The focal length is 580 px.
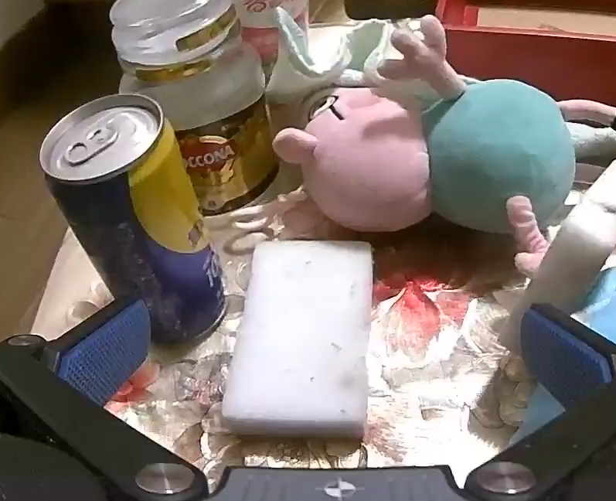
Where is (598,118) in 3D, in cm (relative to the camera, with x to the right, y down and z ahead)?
(14.9, -6.4, 26.4)

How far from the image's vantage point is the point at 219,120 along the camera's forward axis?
27.6 cm

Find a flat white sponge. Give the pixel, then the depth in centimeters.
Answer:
(301,333), 25.1 centimeters

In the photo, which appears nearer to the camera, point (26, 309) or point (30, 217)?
point (26, 309)

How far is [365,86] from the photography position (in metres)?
0.31

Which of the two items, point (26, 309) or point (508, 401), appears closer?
point (508, 401)

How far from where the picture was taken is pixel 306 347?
0.808 feet

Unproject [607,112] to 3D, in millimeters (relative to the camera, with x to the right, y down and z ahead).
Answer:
(154, -68, 262)

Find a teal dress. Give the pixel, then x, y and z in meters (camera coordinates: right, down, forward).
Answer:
[501, 153], at (0.087, -0.042, 0.245)

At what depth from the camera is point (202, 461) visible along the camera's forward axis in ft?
0.78

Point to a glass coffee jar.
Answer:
(202, 93)

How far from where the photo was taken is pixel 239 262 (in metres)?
0.31

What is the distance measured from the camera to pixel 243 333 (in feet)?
0.83

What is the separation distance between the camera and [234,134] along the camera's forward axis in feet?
0.94

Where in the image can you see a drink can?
(140, 218)

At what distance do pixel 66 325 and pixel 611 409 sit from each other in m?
0.28

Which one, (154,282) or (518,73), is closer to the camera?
(154,282)

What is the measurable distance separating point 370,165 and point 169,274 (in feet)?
0.34

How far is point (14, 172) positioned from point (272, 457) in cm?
79.4

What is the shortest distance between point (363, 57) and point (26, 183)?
2.282 ft

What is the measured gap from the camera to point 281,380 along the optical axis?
0.24 metres
